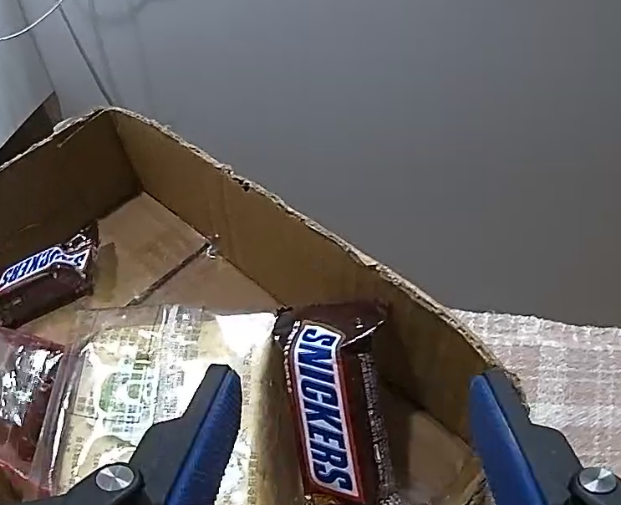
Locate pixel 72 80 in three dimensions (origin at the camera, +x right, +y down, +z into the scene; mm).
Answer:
(-356, -250, 675)

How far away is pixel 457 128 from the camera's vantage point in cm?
56.6

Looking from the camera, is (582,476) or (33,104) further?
(33,104)

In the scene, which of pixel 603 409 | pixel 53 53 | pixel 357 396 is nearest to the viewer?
pixel 357 396

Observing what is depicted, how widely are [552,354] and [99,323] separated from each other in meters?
0.19

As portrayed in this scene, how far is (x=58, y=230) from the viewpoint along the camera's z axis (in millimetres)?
274

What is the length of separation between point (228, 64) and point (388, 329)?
503 mm

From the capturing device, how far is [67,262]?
234 millimetres

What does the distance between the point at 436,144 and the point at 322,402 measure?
1.610 ft

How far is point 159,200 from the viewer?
28.1cm

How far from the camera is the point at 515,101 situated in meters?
0.52

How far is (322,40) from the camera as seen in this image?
1.745ft

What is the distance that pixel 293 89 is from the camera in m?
0.59

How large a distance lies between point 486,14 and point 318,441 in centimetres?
45.5

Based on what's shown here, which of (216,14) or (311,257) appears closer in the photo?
(311,257)

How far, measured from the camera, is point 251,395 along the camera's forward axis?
164 mm

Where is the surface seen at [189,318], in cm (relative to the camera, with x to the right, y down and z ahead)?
(-4.4, 2.4, 18.2)

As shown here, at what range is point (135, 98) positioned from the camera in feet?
2.19

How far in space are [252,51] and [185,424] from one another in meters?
0.54

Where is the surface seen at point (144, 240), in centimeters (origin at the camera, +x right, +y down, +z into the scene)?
(-8.9, -0.6, 26.6)

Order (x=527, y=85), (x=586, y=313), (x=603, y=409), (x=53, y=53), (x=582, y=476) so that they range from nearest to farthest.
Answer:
(x=582, y=476), (x=603, y=409), (x=527, y=85), (x=53, y=53), (x=586, y=313)

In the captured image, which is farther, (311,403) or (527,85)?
(527,85)
